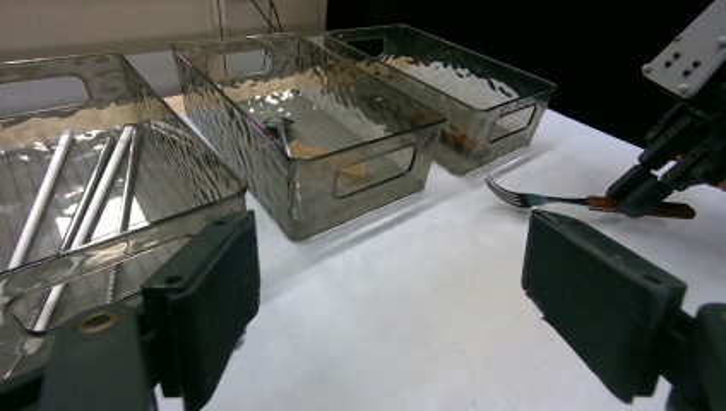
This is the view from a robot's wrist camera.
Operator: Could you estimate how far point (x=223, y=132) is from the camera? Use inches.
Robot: Close to 13.4 in.
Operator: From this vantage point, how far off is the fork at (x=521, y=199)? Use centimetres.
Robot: The camera is 35.0 cm from the fork at (x=521, y=199).
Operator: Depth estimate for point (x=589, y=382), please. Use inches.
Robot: 9.0 in.
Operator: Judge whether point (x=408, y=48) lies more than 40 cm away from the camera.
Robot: Yes
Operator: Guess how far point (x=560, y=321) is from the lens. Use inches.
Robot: It's roughly 3.5 in from the lens.
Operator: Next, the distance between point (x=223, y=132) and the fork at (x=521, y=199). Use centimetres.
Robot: Best guess: 28.4 cm.
